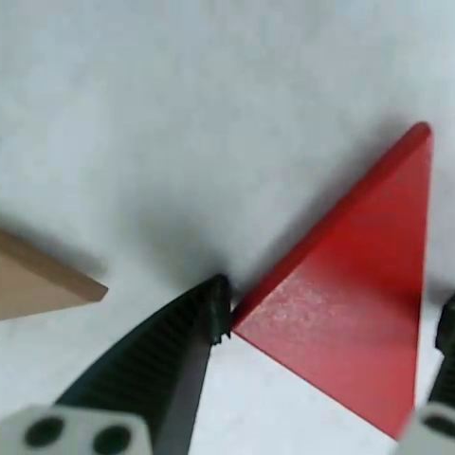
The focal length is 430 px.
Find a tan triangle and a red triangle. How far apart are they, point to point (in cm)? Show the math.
Tan triangle: pixel (17, 281), depth ≈ 12.4 cm
Red triangle: pixel (358, 318), depth ≈ 12.8 cm
Gap across the image ≈ 10.0 cm
Depth gap = 12.8 − 12.4 = 0.4 cm
Straight-line distance = √(gap across the image² + depth gap²) = √(10.0² + 0.4²) = 10.0 cm
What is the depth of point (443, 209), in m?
0.12
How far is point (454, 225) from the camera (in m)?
0.12
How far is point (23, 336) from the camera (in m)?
0.14
